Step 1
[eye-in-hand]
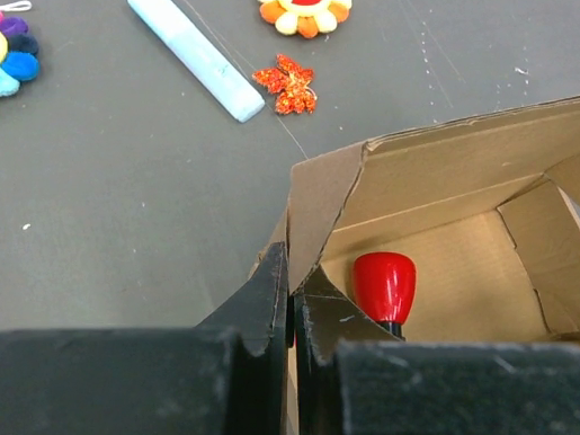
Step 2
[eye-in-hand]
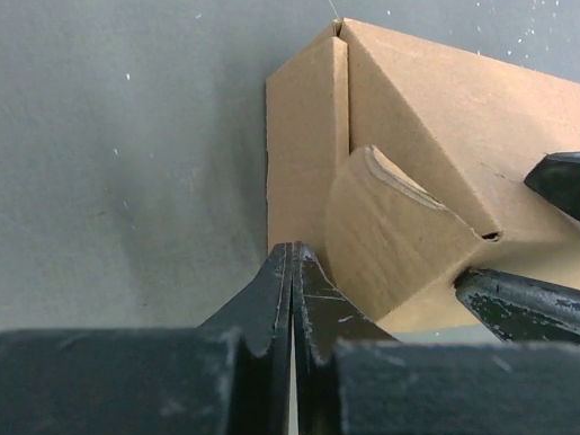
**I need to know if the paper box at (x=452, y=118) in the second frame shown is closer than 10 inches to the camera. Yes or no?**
Yes

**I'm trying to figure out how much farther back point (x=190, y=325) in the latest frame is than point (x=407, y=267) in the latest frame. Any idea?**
2.0 inches

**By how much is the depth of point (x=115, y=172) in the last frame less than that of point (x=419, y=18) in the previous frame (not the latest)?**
7.6 inches

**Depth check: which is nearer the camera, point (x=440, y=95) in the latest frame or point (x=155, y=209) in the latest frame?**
Point (x=440, y=95) in the latest frame

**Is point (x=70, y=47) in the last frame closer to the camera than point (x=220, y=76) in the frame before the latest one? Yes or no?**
Yes

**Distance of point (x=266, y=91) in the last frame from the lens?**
7.1 inches

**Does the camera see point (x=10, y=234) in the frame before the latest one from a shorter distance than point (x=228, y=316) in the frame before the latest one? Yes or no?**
No

